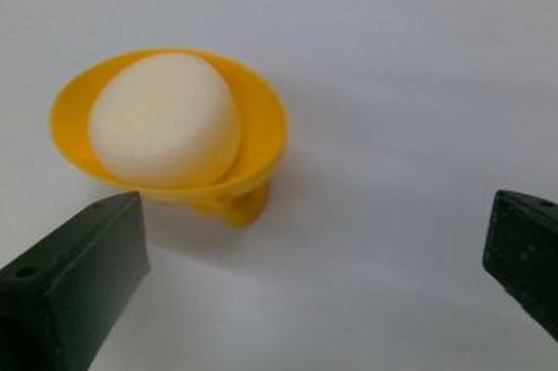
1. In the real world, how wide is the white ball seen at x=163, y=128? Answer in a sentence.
A grasp on the white ball seen at x=163, y=128 requires a jaw opening of about 6.8 centimetres.
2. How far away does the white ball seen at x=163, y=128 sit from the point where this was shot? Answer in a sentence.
The range from the camera to the white ball seen at x=163, y=128 is 14.4 centimetres.
